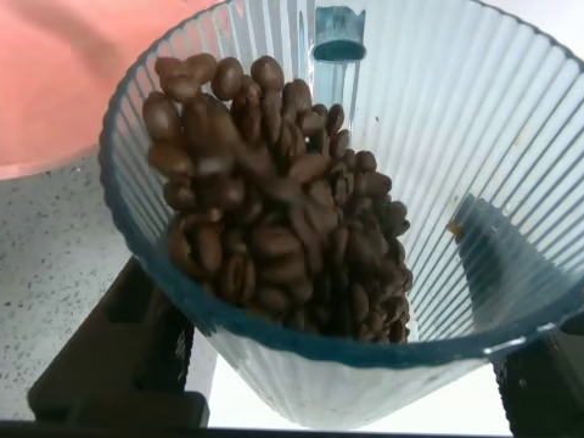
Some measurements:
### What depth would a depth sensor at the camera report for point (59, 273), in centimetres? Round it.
20 cm

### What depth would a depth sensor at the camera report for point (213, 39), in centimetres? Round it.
11 cm

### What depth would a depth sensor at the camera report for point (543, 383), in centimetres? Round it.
8 cm

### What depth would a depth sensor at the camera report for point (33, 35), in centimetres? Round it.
11 cm

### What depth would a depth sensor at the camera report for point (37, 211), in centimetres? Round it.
18 cm

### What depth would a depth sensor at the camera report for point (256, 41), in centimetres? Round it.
12 cm

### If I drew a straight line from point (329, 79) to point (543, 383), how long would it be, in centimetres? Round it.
11 cm

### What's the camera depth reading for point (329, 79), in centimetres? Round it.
14 cm

